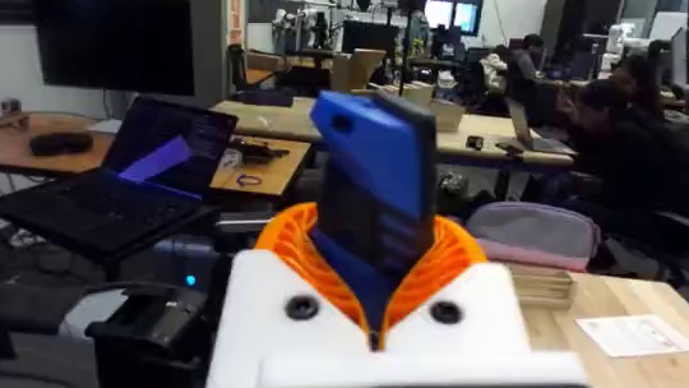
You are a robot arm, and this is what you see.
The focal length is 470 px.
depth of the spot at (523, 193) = 2590 millimeters
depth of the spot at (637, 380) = 627 millimeters
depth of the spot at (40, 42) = 1788 millimeters
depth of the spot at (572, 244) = 768 millimeters
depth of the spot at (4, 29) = 1989 millimeters
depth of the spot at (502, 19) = 5668 millimeters
